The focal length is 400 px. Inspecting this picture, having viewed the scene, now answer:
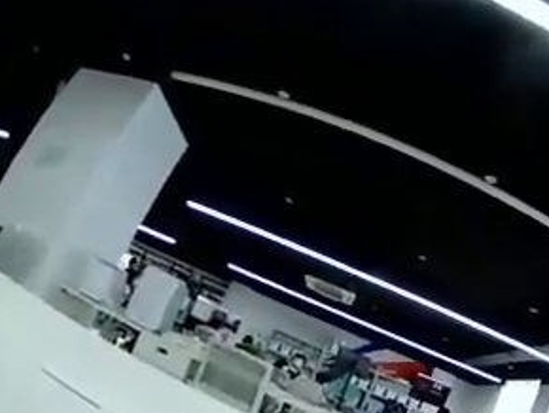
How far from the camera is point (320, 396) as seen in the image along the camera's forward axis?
9.694ft

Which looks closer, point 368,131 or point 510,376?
point 368,131

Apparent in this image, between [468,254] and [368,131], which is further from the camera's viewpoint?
[468,254]

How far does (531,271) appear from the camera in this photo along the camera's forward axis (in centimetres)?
327.5

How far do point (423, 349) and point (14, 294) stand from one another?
461.3 centimetres

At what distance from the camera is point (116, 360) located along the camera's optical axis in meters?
0.861

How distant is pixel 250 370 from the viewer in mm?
2267

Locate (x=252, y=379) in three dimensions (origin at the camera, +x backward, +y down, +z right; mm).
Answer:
(-2250, 1035, -151)

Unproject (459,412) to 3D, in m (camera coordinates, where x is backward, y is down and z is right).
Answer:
(-4.140, 2.531, 2.318)

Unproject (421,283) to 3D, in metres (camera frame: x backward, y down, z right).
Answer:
(-4.573, 0.903, 1.790)

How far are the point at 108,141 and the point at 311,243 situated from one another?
2828 millimetres

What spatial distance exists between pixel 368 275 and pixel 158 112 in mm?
3096

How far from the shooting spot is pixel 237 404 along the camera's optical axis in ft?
7.192

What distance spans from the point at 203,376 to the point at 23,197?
7.404 feet

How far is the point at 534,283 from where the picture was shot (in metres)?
3.385

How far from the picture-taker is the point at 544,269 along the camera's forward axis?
314.2cm

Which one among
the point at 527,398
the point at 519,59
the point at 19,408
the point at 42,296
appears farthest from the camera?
the point at 527,398

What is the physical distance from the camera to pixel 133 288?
2998 mm

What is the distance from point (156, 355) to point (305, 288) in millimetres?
2744

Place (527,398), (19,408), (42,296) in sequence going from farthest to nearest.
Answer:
(527,398), (42,296), (19,408)

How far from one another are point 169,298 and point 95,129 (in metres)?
1.704

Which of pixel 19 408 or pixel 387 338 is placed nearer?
pixel 19 408

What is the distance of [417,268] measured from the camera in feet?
14.230
